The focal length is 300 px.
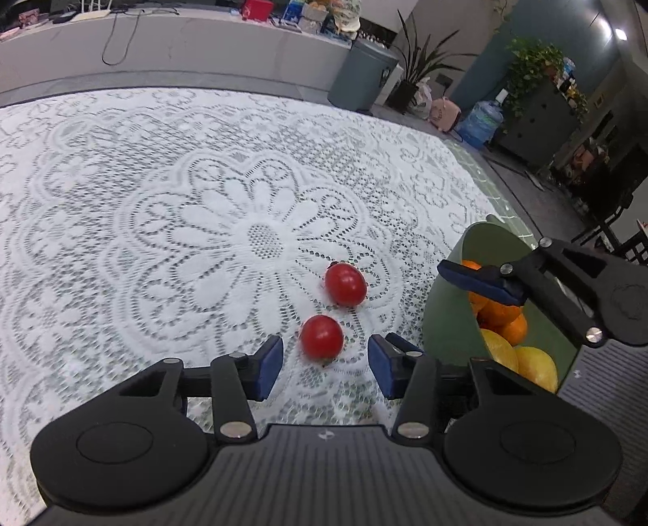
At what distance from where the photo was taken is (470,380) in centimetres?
8.6

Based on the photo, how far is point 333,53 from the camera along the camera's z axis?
4.406ft

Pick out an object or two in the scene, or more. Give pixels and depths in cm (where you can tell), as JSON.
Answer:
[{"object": "white lace tablecloth", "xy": [161, 226]}, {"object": "green bowl", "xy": [450, 323], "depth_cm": 18.9}]

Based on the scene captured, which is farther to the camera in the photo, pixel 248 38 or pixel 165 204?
pixel 248 38

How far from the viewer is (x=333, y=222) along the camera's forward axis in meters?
0.289

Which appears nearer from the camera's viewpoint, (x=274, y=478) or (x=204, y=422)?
(x=274, y=478)

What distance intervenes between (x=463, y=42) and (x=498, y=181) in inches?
44.25

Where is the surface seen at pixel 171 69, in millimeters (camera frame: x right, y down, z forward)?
(-765, -999, 1111)

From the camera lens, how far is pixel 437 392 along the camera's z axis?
0.077 meters

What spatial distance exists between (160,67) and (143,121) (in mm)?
1308

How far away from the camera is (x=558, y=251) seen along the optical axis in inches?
4.84

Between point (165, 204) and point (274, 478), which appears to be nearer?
point (274, 478)

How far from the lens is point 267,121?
0.353 metres

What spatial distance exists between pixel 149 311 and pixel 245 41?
153.7cm

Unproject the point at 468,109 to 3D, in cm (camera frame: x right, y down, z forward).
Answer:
(127.3, -143.0, 219.5)

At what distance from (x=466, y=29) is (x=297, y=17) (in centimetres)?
126.1

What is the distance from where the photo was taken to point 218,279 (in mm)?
209

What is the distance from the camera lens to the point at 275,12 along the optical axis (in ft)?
4.046
